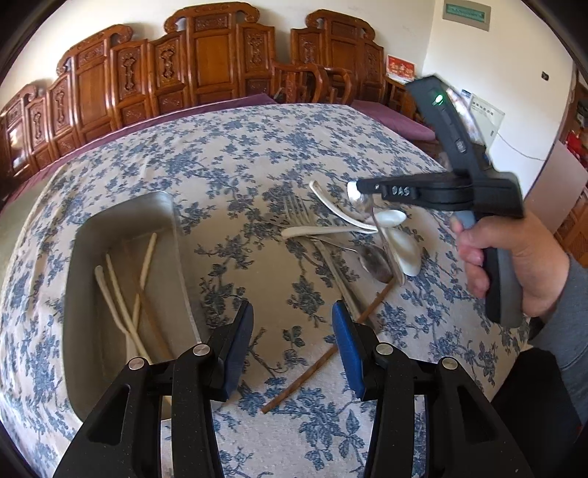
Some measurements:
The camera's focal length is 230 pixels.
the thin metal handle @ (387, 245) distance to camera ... 24cm
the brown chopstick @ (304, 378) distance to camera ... 15cm
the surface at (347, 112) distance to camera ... 60cm
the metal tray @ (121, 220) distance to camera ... 20cm
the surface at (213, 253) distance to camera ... 22cm
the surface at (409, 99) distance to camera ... 105cm
